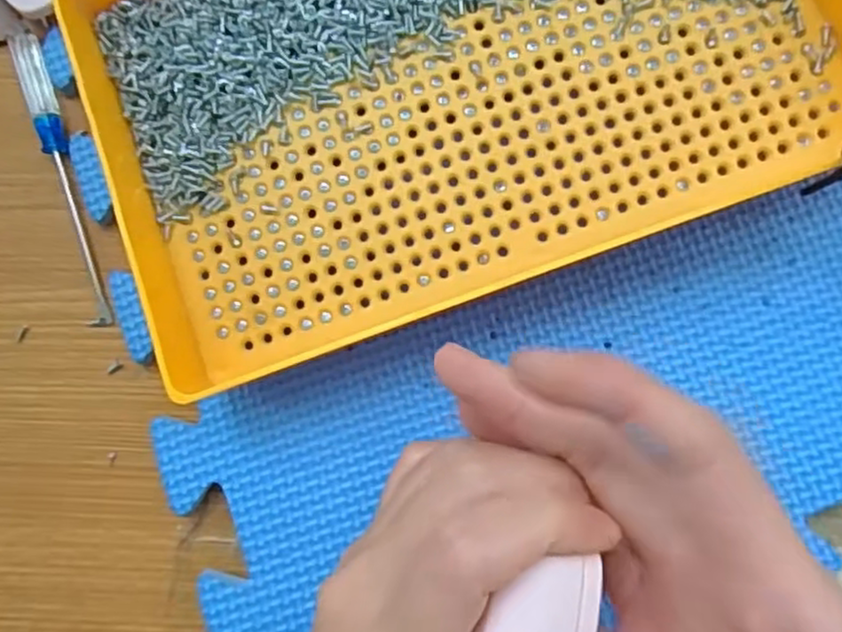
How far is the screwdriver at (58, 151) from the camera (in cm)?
26.3
